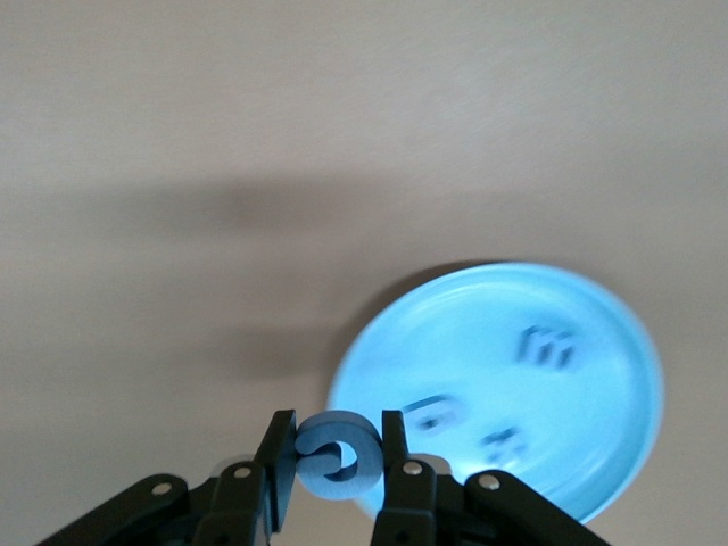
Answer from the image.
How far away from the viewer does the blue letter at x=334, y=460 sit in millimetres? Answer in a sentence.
It's roughly 146 mm from the lens.
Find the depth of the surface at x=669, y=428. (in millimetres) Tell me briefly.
About 294 mm from the camera.
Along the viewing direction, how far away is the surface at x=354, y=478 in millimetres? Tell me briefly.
Maybe 146 mm.
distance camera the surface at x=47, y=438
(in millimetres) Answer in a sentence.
It's about 294 mm away.
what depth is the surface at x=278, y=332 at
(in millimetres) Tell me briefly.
About 275 mm from the camera.
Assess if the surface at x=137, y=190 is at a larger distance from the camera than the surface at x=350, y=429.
yes
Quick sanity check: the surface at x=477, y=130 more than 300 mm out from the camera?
no
